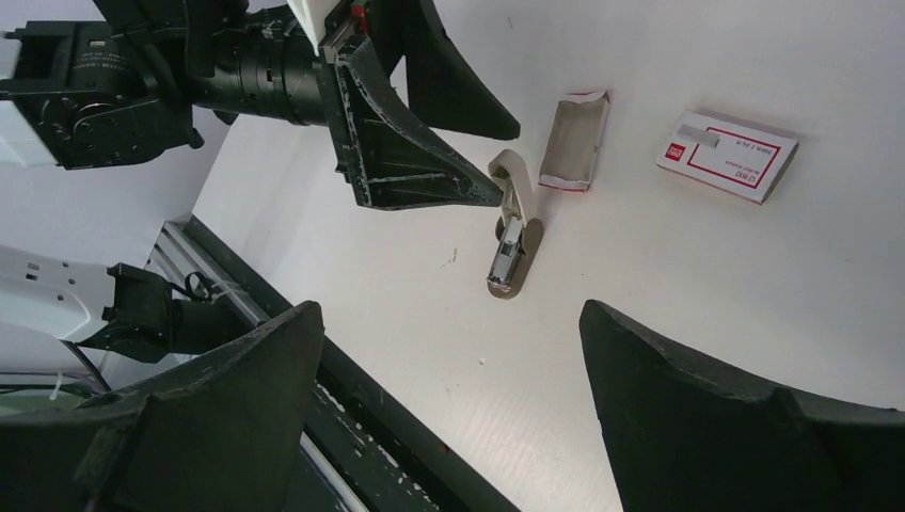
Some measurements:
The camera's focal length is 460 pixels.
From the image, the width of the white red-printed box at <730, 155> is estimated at 1.5 in.
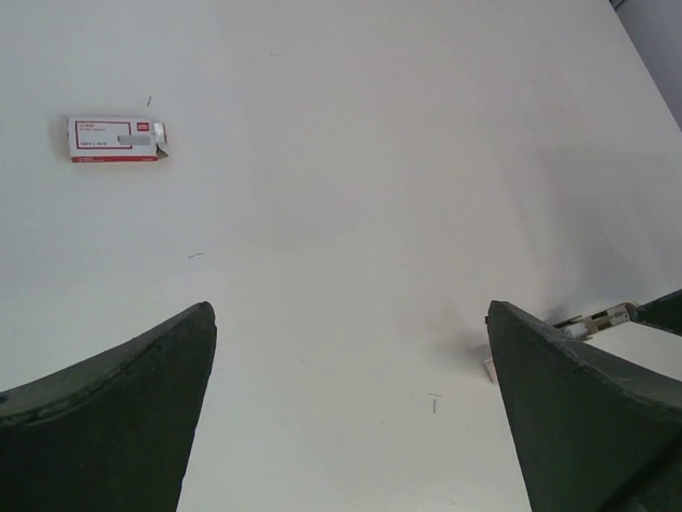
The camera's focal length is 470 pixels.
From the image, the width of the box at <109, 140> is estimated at 1.6 in.
